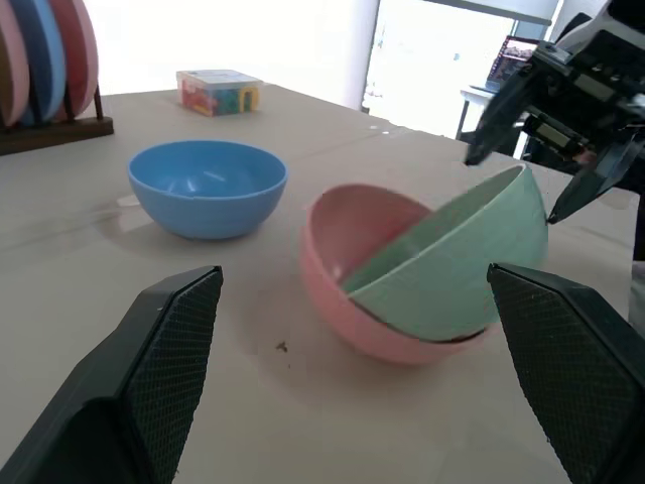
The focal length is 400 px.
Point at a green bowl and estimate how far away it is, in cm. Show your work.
Position in the image: (424, 284)
Endpoints: (385, 322), (543, 210)
Size in pixels = sqrt((543 - 385)^2 + (322 - 210)^2) = 194 px
True size: about 10.0 cm
Distance = focal length * true size / size in pixels = 400 * 10.0 / 194 = 20.6 cm
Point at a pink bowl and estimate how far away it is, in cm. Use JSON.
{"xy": [355, 219], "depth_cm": 30.7}
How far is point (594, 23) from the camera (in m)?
0.22
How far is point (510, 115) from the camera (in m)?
0.24
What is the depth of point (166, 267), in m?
0.31
